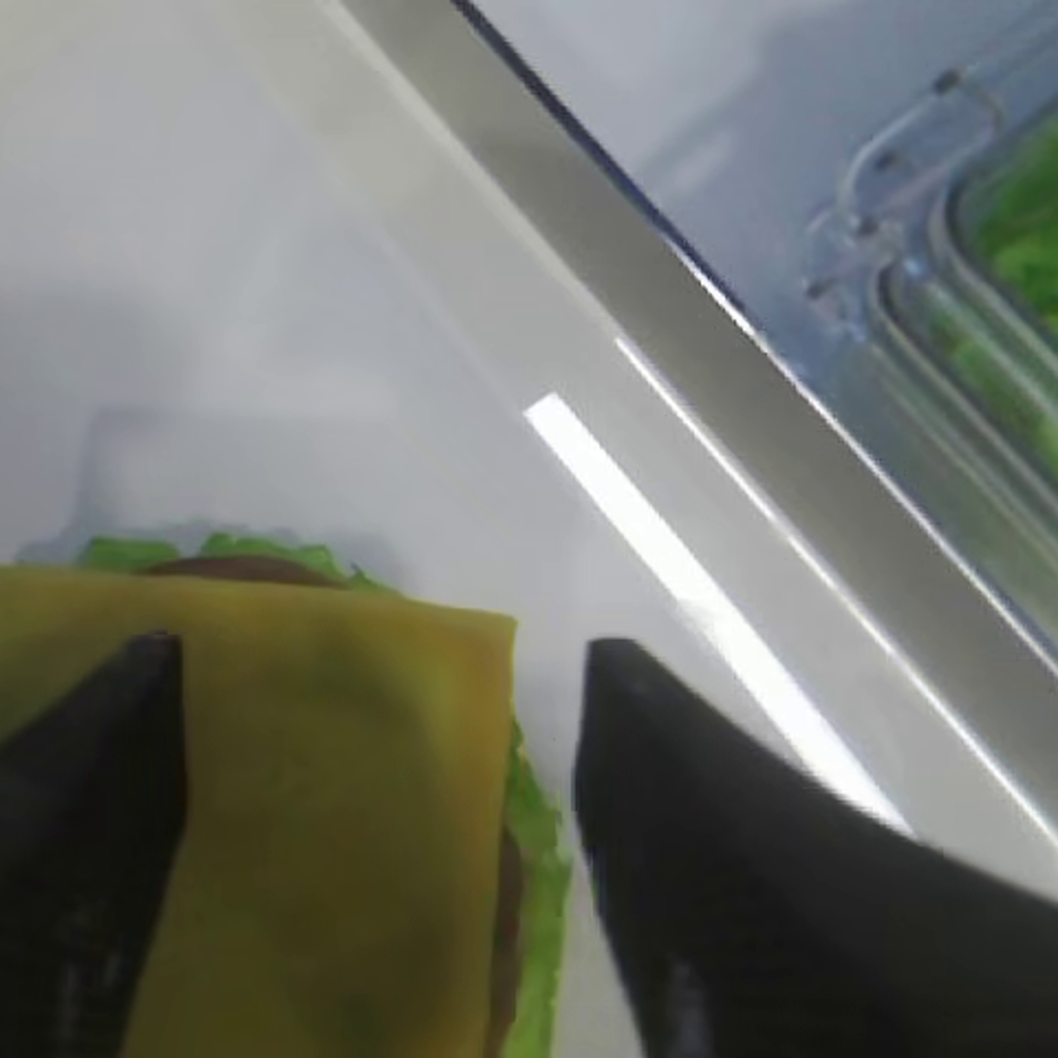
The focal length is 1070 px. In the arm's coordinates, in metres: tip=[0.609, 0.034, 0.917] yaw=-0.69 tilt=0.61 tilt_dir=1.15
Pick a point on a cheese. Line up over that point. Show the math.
Cheese: at (272, 794)
Where the gripper would land: (407, 716)
Offset right in the picture: about -0.017 m
Offset up in the picture: about -0.009 m
Picture right, in the arm's axes = (cos(yaw), sin(yaw)) = (cos(-0.69), sin(-0.69)) = (0.771, -0.637)
Picture up, in the arm's axes = (-sin(yaw), cos(yaw)) = (0.637, 0.771)
Move = offset right * picture right + offset up * picture up = -0.017 * (0.771, -0.637) + (-0.009) * (0.637, 0.771) = (-0.019, 0.004) m
Target = tip + move = (0.609, 0.034) + (-0.019, 0.004) = (0.590, 0.038) m
Length of the move = sqrt((-0.019)^2 + 0.004^2) = 0.019 m
Lined up to begin with (within 0.02 m)? 0.019 < 0.02, so yes
